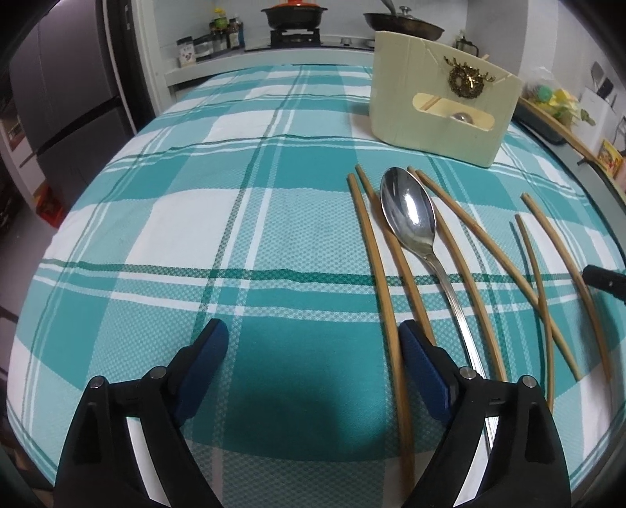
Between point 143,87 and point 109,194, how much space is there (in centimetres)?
59.1

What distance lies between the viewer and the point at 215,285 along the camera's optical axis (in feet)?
0.43

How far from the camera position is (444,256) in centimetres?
14.0

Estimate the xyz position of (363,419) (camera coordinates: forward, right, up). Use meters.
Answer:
(0.089, 0.023, -0.071)

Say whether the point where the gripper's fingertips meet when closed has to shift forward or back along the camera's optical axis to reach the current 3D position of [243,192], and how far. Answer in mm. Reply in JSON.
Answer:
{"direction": "forward", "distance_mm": 48}

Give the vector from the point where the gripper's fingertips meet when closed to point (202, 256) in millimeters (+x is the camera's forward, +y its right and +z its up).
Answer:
(12, -69, 36)

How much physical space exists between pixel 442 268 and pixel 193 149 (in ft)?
0.88

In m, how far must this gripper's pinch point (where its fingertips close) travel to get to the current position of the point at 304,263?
0.03

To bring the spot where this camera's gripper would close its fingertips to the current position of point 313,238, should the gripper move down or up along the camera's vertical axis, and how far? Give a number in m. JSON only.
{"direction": "up", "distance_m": 0.048}

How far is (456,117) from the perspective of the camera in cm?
18.4

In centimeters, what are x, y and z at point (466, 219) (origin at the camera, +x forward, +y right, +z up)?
(15.8, 12.0, 3.0)

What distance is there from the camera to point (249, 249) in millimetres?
145

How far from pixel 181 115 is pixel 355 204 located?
0.36 metres

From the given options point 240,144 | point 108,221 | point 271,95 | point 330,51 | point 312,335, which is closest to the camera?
point 312,335

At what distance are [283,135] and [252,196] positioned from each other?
0.11 meters

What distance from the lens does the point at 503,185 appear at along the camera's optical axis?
0.20m

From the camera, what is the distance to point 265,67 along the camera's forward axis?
0.51 meters

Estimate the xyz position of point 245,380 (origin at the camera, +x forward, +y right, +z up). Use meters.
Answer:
(0.100, -0.030, -0.057)

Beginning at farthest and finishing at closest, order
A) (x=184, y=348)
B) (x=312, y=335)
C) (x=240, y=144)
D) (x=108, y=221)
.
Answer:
(x=240, y=144), (x=108, y=221), (x=312, y=335), (x=184, y=348)

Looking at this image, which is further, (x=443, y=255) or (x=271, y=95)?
(x=271, y=95)

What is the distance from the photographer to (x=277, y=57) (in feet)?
1.63

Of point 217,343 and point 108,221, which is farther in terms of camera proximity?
point 108,221

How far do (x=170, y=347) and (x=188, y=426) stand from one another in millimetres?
43

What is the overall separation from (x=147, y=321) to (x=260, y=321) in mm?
71

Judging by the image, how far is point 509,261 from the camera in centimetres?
13.3

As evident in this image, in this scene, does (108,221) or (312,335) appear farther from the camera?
(108,221)

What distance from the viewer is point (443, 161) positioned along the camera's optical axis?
21.0 centimetres
